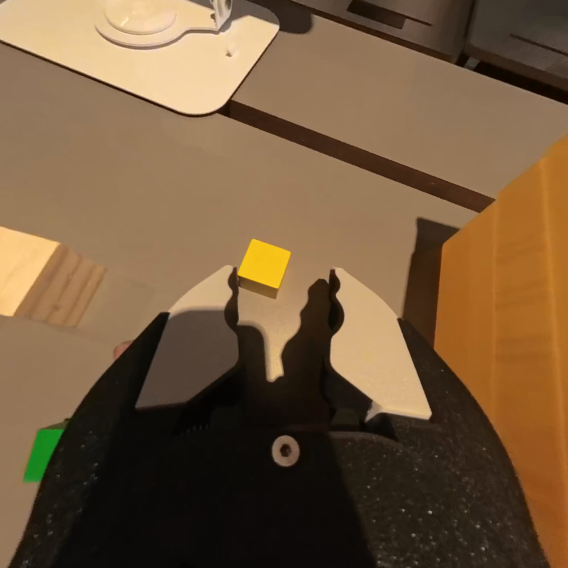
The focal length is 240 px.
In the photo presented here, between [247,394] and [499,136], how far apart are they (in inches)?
12.40

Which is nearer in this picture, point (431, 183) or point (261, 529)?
point (261, 529)

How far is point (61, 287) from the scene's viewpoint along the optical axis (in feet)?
0.42

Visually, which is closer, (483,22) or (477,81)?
(477,81)

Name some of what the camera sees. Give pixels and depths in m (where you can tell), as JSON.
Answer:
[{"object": "small yellow cube", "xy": [264, 266], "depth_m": 0.141}, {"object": "large plain wooden cube", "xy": [37, 276], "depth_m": 0.112}, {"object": "yellow bin", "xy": [507, 307], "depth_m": 0.107}, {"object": "green cube", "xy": [43, 455]}]

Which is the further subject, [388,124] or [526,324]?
[388,124]

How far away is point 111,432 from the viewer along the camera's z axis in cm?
5.5

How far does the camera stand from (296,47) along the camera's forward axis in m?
0.24

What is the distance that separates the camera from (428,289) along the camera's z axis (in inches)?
6.70

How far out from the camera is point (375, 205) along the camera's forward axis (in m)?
0.19

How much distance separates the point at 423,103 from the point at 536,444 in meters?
0.28

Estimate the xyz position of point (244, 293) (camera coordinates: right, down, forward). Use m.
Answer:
(-0.026, 0.006, 0.158)

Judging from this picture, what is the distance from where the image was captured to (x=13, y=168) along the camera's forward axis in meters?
0.17

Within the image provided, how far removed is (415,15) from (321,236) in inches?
62.91

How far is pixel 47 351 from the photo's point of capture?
5.40 inches

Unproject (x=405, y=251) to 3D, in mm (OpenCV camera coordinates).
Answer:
(91, -24, 178)

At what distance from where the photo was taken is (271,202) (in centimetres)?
18.1
